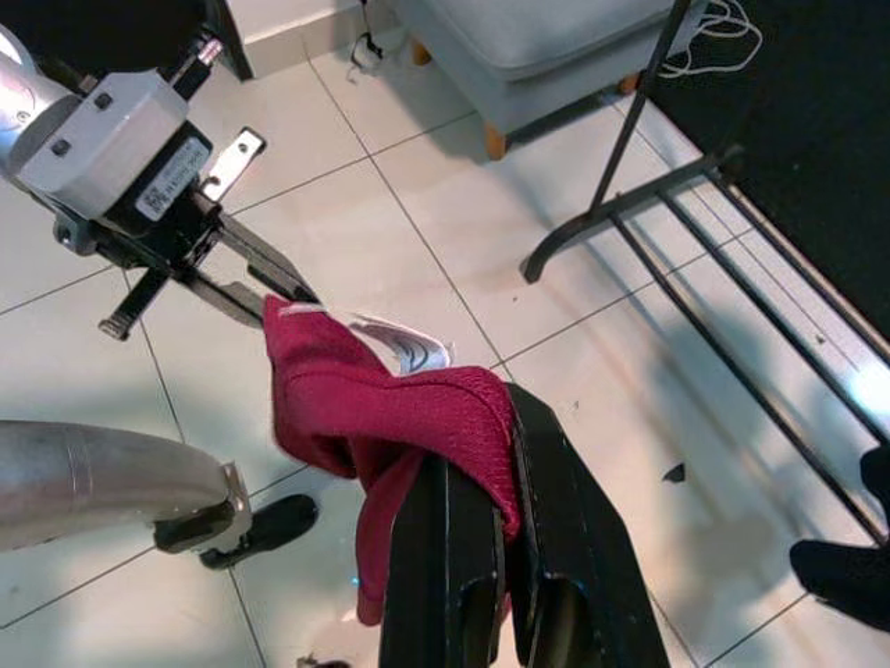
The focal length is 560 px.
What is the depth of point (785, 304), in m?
1.003
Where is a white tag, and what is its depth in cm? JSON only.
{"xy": [192, 153], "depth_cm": 21.4}
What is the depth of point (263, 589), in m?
0.828
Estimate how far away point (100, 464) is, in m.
0.409
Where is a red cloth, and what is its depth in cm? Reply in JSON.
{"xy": [353, 420], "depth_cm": 9.2}
